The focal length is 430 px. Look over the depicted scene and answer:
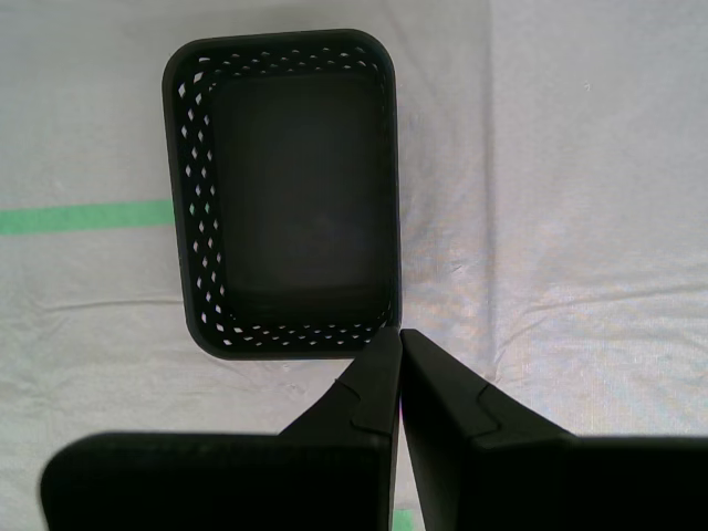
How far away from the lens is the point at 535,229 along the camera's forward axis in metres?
0.303

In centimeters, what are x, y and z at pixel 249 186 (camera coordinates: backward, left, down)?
(-31.0, 8.0, -5.9)

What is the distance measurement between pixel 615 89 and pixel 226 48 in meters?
0.250

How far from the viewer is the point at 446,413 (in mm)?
66

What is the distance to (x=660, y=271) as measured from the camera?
0.995 ft

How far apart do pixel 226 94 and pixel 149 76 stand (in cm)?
5.7

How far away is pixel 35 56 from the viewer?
0.999ft

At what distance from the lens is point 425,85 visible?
0.956ft

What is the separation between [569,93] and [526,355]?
7.32 inches

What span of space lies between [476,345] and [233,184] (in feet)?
0.699

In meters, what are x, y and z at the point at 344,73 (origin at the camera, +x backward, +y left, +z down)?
(-0.291, 0.011, -0.133)

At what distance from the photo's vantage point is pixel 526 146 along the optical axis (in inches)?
11.57

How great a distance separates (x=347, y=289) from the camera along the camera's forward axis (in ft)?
1.040

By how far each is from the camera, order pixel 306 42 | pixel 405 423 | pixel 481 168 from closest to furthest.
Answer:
pixel 405 423
pixel 306 42
pixel 481 168

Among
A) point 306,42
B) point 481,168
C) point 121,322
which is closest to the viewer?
point 306,42

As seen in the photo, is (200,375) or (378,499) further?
(200,375)

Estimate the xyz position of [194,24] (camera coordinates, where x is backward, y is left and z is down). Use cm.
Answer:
(-29.4, 11.5, -16.8)

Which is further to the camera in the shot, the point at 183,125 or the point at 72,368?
the point at 72,368

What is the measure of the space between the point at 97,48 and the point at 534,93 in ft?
1.001

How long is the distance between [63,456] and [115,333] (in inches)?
13.68

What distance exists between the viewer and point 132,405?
34.7cm

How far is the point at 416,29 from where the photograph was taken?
28.6 cm
